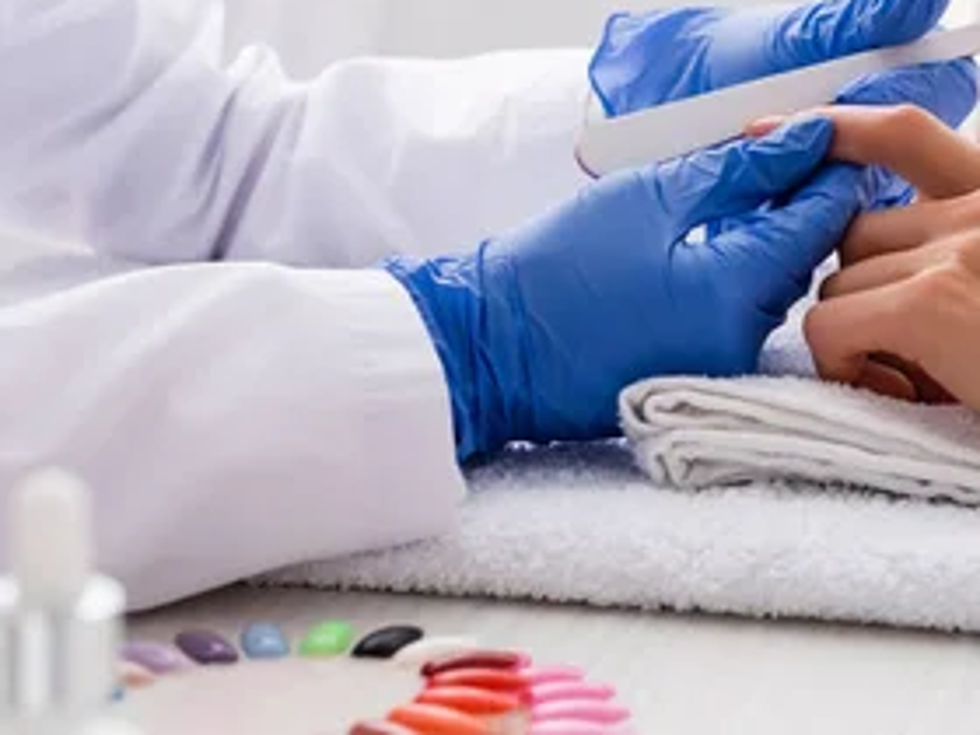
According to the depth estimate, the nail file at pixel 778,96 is 1.38 metres from the camera.
